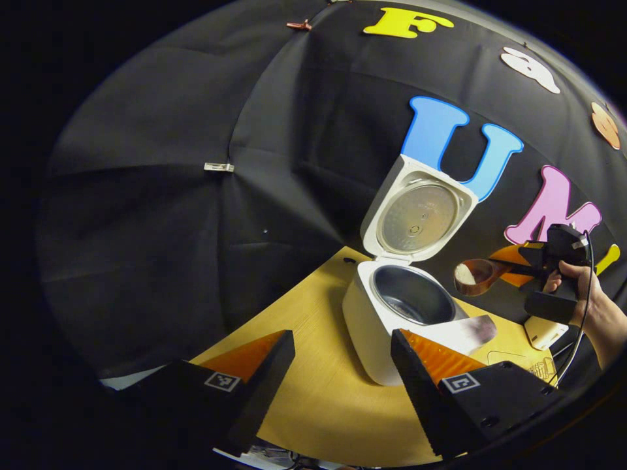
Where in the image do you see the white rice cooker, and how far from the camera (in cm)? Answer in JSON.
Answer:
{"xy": [377, 326], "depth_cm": 29.0}

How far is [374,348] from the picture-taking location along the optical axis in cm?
28.2

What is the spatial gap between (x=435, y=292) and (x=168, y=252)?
726mm

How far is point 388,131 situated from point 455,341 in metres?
0.578

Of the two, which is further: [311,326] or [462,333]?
[311,326]

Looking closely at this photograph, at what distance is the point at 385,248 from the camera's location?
453 millimetres

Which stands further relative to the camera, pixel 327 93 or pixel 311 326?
pixel 327 93

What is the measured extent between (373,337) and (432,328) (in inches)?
3.87

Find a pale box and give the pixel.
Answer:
(544, 333)

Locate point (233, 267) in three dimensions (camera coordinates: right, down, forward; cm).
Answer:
(-29.2, 13.1, 71.2)

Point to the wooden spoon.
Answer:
[475, 275]

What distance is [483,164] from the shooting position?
1.279 ft

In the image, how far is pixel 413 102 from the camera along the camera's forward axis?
1.347 ft

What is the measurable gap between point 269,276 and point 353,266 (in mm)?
343

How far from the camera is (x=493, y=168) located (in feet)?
1.242

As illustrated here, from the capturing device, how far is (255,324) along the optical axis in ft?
1.166

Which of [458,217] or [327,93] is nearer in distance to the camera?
[458,217]

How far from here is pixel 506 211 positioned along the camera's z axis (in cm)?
40.4

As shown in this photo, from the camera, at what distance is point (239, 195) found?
647mm

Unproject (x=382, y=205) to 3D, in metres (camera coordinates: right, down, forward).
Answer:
(0.127, -0.062, 0.370)
